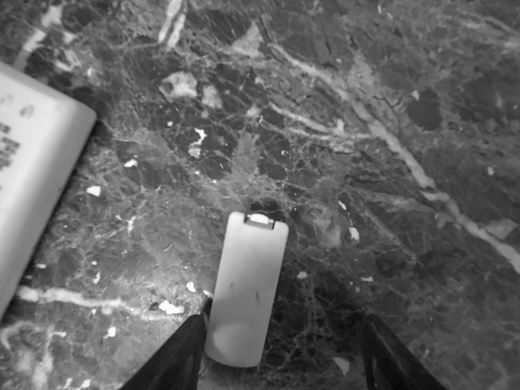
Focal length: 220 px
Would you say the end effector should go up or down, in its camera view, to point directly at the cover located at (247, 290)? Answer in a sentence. In my own camera frame, to point at the cover located at (247, 290) I have to go up.
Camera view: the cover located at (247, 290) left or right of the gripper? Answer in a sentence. Relative to the gripper, the cover located at (247, 290) is on the left.
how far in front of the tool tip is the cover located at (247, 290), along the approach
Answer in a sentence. Looking down the gripper's axis, the fingertips are behind the cover located at (247, 290) by 0.5 cm.
